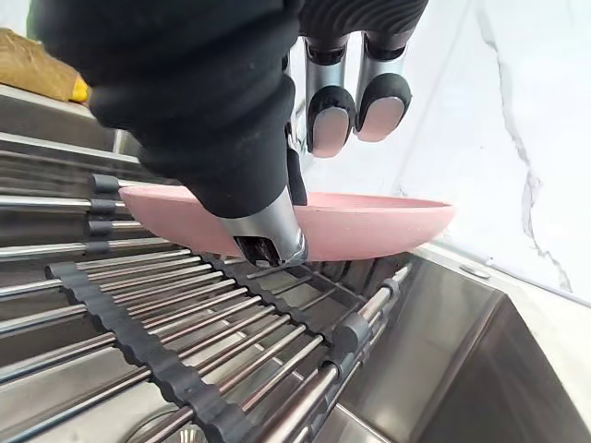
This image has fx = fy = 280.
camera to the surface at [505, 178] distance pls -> 392 mm
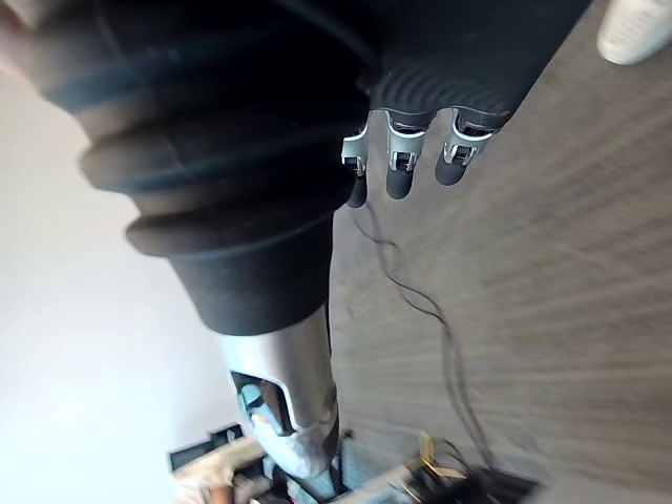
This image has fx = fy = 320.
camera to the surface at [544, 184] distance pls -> 698 mm
